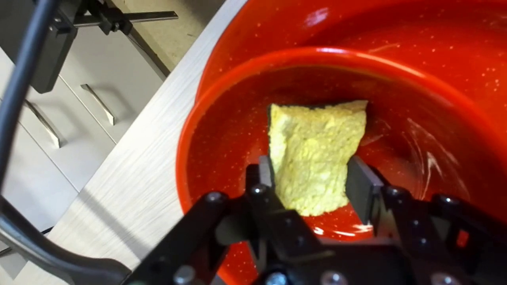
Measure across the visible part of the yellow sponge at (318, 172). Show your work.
Physical size ≈ 6.3 cm
Opposite edges: (317, 107), (320, 215)
Size in pixels = sqrt((320 - 317)^2 + (215 - 107)^2) = 108 px
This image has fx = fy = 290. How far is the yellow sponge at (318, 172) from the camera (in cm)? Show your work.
Distance from the camera = focal length * physical size / size in pixels = 290 * 6.3 / 108 = 16.9 cm
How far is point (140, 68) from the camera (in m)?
1.258
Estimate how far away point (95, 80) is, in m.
1.069
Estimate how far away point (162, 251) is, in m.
0.092
